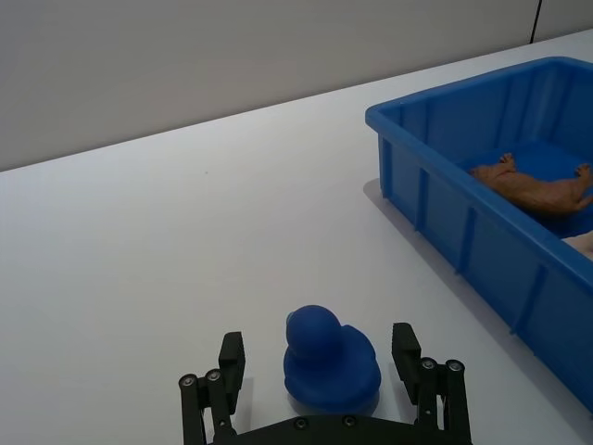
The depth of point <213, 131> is forty-two centimetres.
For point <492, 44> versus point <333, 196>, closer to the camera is point <333, 196>.
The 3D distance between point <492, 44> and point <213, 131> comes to forty-two centimetres.
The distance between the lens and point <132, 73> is forty-two centimetres.
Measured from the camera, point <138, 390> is nineteen centimetres away.
